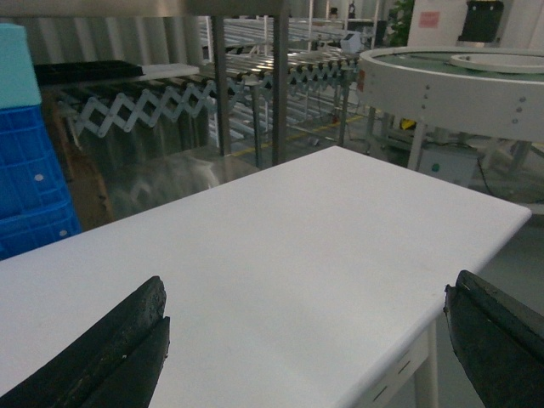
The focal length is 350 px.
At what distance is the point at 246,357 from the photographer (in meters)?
0.385

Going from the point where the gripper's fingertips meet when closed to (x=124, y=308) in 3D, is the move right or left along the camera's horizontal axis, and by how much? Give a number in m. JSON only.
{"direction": "left", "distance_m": 0.046}

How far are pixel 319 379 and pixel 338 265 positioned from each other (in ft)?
0.648

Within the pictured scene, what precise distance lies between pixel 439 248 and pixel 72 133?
143.1 cm

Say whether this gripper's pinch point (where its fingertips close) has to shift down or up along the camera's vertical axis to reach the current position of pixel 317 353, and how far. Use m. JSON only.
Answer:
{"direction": "down", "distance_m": 0.139}

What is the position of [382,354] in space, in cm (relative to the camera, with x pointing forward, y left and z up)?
(38.9, -11.6, -16.3)

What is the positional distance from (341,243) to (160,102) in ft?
4.551

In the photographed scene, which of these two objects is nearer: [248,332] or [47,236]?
[248,332]

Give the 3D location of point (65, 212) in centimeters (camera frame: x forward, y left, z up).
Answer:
(57.9, 36.3, -0.1)

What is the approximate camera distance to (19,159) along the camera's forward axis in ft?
1.668

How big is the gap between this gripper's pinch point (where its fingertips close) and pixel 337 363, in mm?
320

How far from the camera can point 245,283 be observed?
0.492m

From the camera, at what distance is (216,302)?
459mm

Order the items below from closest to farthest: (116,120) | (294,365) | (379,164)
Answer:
(294,365) < (379,164) < (116,120)

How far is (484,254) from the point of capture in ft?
1.809

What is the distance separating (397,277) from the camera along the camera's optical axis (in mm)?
503

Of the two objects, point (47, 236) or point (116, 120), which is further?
point (116, 120)

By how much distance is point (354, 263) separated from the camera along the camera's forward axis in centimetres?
53.2

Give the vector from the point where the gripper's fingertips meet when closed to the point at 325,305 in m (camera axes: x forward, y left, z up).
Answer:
(0.355, -0.051, -0.102)

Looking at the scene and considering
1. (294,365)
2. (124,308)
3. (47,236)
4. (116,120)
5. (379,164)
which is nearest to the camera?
(124,308)

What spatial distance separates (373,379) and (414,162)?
65.42 inches

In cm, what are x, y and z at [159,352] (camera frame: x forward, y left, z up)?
(9.5, 3.3, -3.9)

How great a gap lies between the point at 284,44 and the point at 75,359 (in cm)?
124.0

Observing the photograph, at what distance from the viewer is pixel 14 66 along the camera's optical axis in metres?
0.457

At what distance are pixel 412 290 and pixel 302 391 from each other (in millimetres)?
220

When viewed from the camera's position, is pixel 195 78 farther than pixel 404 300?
Yes

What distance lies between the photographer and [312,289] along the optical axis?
48.2 cm
